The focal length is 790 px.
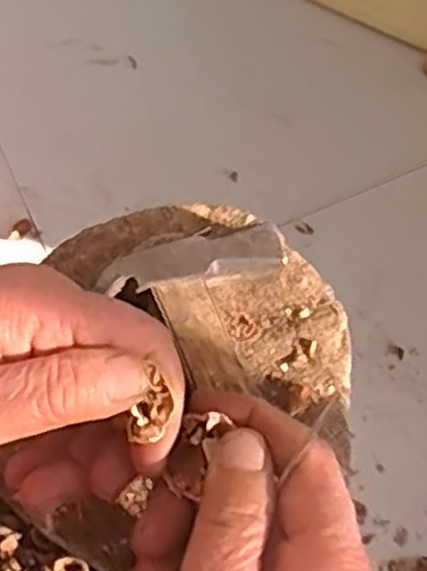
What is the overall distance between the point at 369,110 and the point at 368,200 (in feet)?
0.39

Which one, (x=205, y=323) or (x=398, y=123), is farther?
(x=398, y=123)

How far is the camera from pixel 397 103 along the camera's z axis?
919 mm

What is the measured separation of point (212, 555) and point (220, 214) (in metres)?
0.17

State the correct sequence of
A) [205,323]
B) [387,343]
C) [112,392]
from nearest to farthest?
[112,392]
[205,323]
[387,343]

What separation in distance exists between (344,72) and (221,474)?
76.3 centimetres

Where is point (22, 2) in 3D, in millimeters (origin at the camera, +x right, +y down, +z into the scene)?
(-225, -333, 898)

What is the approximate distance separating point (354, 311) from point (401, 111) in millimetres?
263

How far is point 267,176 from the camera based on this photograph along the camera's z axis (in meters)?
0.86

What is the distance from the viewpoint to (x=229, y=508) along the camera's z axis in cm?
23.1

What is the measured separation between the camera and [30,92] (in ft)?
2.79

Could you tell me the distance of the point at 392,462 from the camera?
765 millimetres

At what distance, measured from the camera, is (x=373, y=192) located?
87.4 cm

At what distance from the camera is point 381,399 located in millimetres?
783

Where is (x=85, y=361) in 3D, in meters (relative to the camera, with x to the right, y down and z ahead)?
(-0.038, 0.022, 0.231)

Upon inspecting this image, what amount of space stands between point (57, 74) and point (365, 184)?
1.193ft

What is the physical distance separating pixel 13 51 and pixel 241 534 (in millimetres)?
759

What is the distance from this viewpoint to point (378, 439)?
2.526 ft

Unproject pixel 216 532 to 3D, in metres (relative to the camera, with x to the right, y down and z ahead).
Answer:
(0.001, 0.069, 0.228)

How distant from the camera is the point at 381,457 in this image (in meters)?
0.77

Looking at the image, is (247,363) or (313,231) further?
(313,231)

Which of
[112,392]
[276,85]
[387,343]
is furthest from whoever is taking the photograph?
[276,85]
